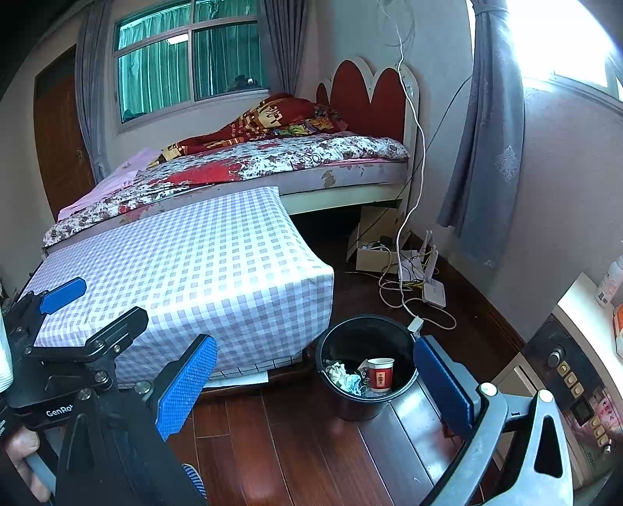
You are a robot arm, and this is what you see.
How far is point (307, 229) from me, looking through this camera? About 137.2 cm.
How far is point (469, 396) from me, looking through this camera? About 6.4 cm.
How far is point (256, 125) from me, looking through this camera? About 148.0 cm.
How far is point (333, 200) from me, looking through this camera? About 104.4 cm.
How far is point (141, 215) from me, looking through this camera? About 76.5 cm.
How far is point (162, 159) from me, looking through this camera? About 129.7 cm.
